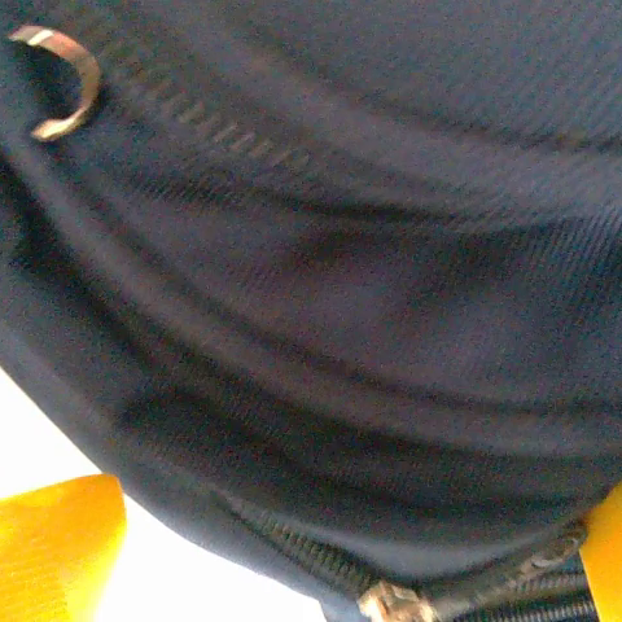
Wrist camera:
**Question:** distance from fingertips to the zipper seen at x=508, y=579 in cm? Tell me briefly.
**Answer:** The zipper seen at x=508, y=579 lies roughly 3.2 centimeters from the fingertips.

